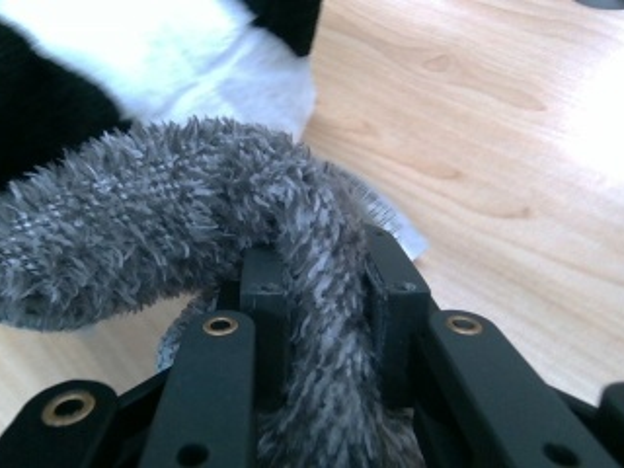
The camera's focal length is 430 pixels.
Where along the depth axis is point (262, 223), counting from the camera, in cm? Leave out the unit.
9.1

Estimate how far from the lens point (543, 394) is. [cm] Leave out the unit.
5.7

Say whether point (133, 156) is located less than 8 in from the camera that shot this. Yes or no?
yes

